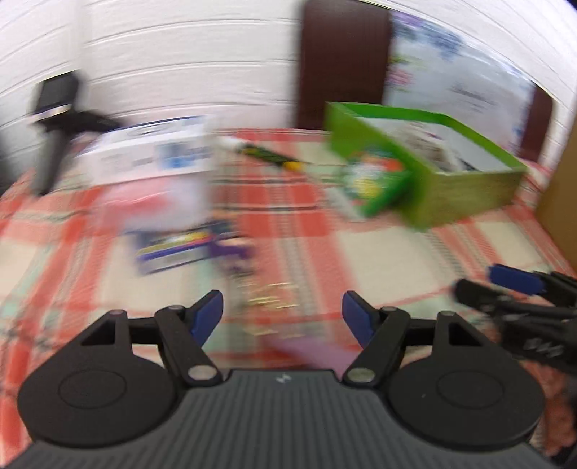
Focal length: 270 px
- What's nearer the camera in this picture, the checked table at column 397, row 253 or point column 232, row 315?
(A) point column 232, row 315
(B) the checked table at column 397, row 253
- (A)
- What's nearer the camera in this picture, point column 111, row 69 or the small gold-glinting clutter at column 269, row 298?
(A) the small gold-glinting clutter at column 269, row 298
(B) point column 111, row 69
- (A)
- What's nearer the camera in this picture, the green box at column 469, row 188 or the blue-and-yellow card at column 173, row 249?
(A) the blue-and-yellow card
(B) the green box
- (A)
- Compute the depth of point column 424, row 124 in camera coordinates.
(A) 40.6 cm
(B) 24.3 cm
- (A)
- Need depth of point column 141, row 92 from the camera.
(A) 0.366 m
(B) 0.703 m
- (A)
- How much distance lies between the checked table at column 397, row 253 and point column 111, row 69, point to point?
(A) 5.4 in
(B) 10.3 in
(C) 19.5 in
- (C)
